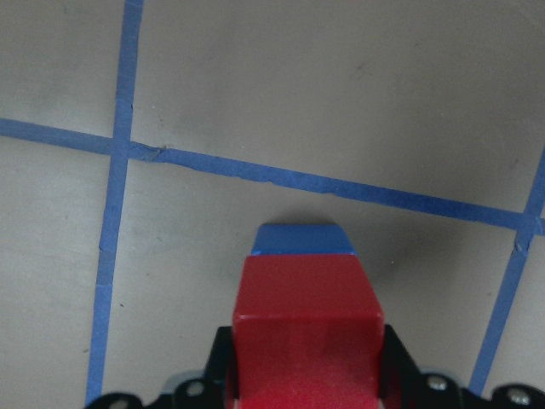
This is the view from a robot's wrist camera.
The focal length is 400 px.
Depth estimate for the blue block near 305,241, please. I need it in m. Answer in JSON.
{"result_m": 0.198}
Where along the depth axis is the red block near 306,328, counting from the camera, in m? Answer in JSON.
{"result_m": 0.133}
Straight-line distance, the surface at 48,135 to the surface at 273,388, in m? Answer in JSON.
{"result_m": 0.185}
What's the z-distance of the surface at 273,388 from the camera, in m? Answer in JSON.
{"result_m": 0.136}
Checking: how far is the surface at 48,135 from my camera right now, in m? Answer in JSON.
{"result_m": 0.223}
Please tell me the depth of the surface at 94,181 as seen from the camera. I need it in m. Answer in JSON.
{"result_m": 0.228}
